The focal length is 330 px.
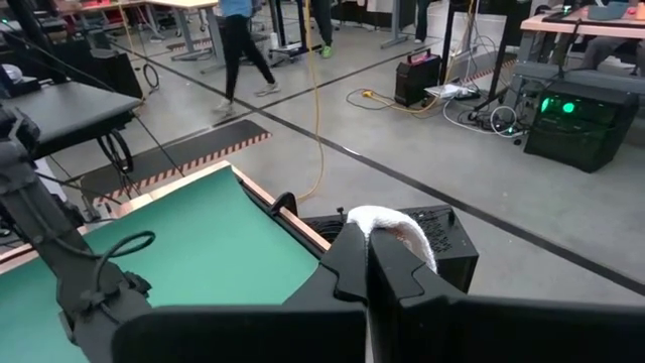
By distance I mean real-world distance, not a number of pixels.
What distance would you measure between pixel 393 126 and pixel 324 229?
6.992ft

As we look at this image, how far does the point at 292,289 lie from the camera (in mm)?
604

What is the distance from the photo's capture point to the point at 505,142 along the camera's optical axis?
8.324ft

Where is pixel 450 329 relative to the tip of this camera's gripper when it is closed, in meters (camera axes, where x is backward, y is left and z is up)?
(0.065, -0.006, -0.001)

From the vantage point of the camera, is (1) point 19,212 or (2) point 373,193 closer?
(1) point 19,212

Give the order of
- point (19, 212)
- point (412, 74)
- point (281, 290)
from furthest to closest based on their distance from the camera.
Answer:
point (412, 74) → point (281, 290) → point (19, 212)

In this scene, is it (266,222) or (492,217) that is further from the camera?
(492,217)

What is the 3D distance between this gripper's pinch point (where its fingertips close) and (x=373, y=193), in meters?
2.075

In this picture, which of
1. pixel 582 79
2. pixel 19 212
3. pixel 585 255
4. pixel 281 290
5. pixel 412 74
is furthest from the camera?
pixel 412 74

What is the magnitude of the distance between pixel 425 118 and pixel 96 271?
3.007 metres

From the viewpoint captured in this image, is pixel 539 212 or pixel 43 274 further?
pixel 539 212

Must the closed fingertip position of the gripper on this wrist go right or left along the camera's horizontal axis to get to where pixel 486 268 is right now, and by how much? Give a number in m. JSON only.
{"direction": "right", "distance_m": 0.748}

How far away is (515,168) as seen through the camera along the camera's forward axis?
2225 millimetres

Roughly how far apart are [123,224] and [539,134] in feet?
8.252

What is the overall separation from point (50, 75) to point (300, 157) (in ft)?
5.372

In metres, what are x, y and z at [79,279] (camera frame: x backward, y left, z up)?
(-0.358, 0.273, -0.106)

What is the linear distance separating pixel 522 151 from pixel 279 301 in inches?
94.87

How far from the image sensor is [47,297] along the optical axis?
1.952ft

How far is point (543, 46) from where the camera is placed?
2437mm

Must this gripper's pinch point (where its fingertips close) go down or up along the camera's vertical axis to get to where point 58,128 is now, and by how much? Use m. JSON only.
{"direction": "up", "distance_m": 0.171}

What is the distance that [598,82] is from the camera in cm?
208.1

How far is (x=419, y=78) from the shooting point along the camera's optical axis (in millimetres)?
3415

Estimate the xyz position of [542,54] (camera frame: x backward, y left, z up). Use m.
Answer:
(-2.460, -1.627, 0.971)

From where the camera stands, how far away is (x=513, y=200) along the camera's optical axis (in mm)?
1954

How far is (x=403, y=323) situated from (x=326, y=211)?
2002 millimetres

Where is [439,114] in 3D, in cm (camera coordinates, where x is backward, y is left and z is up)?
(-309.7, -106.4, 65.1)

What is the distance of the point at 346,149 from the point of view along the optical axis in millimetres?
2670
